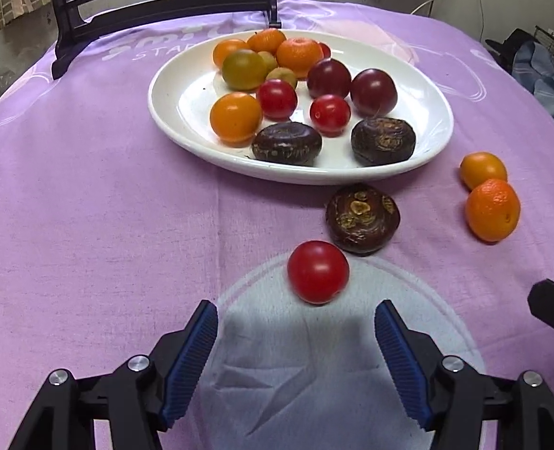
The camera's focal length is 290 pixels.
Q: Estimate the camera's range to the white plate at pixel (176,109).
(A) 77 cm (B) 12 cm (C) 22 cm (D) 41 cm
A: C
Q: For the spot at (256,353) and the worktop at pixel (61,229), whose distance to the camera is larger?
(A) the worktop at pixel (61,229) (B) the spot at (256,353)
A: A
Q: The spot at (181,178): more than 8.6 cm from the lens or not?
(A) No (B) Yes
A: B
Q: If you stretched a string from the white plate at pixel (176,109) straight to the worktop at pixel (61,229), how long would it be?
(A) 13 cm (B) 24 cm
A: A
